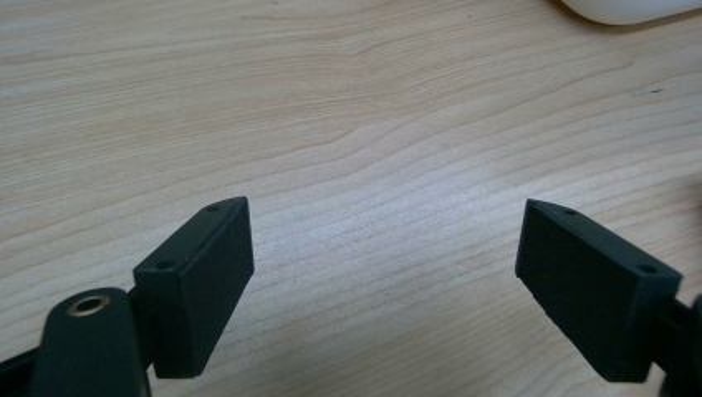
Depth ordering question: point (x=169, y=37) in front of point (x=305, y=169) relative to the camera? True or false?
false
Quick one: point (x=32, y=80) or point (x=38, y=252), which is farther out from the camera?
point (x=32, y=80)
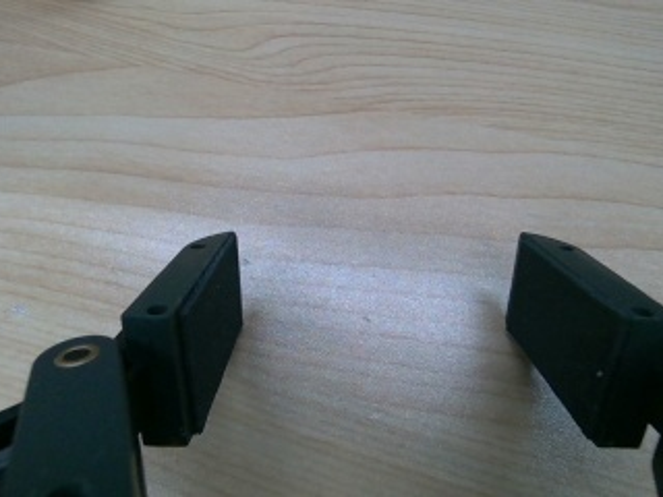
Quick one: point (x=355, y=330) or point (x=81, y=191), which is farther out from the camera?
point (x=81, y=191)
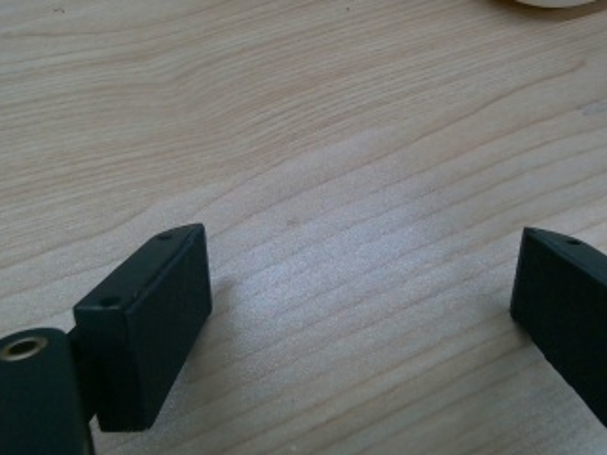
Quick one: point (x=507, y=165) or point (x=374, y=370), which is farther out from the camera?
point (x=507, y=165)
